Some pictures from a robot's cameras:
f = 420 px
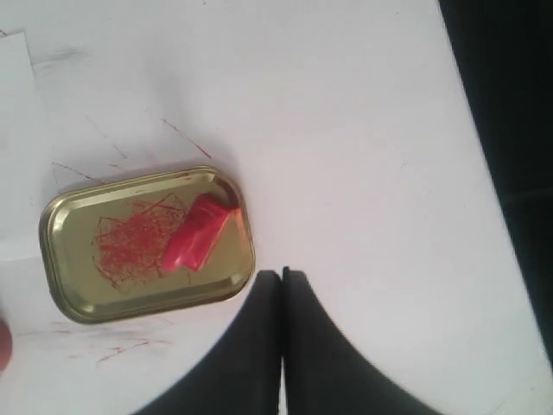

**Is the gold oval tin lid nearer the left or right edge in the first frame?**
Left

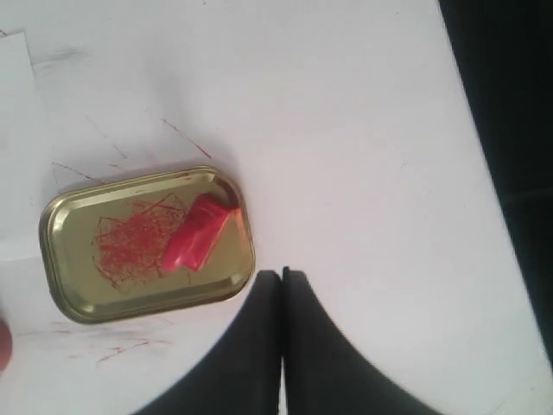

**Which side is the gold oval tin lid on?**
Left

